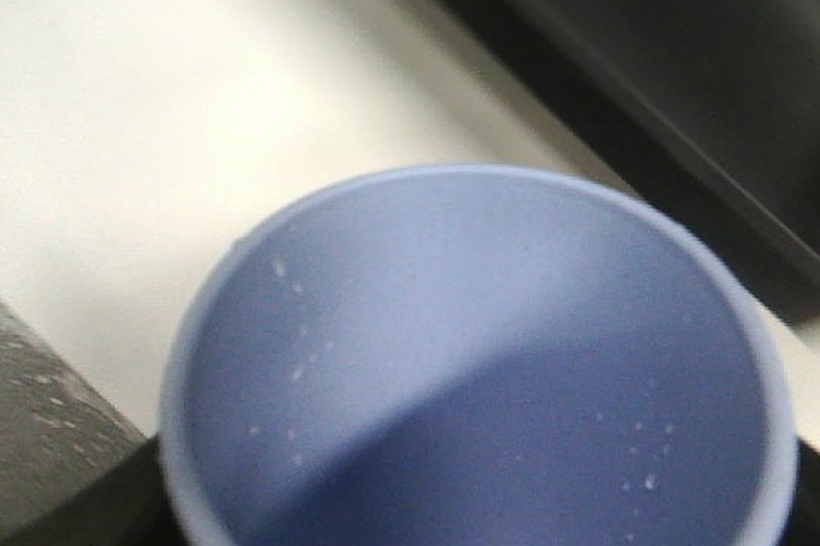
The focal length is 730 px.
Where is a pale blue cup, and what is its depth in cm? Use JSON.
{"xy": [484, 392], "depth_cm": 14.7}
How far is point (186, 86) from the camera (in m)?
0.336
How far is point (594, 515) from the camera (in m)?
0.074
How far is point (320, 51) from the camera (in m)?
0.312
